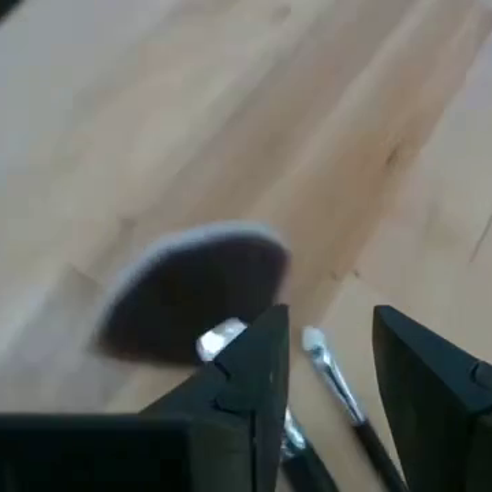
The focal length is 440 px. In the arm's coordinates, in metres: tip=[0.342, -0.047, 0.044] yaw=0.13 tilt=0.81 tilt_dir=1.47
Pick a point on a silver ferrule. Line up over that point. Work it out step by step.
Silver ferrule: at (320, 354)
Where the gripper would land: (285, 367)
Error right in the image ≈ 0.014 m
Error up in the image ≈ 0.005 m
Image right, in the arm's axes = (cos(yaw), sin(yaw)) = (cos(0.13), sin(0.13)) = (0.992, 0.130)
Image up, in the arm's axes = (-sin(yaw), cos(yaw)) = (-0.130, 0.992)
Move = error right · image right + error up · image up = 0.014 · (0.992, 0.130) + 0.005 · (-0.130, 0.992) = (0.013, 0.007) m
New position = tip + move = (0.342, -0.047) + (0.013, 0.007) = (0.355, -0.040) m
Distance to move = √(0.013² + 0.007²) = 0.015 m
Lined up already (within 0.02 m)? 0.015 < 0.02, so yes
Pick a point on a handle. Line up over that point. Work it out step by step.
Handle: at (387, 469)
Where the gripper would land: (285, 367)
Error right in the image ≈ 0.038 m
Error up in the image ≈ -0.033 m
Image right, in the arm's axes = (cos(yaw), sin(yaw)) = (cos(0.13), sin(0.13)) = (0.992, 0.130)
Image up, in the arm's axes = (-sin(yaw), cos(yaw)) = (-0.130, 0.992)
Move = error right · image right + error up · image up = 0.038 · (0.992, 0.130) + (-0.033) · (-0.130, 0.992) = (0.042, -0.028) m
New position = tip + move = (0.342, -0.047) + (0.042, -0.028) = (0.384, -0.075) m
Distance to move = √(0.042² + (-0.028)²) = 0.050 m
Lined up already (within 0.02 m)? 0.050 ≥ 0.02, so no
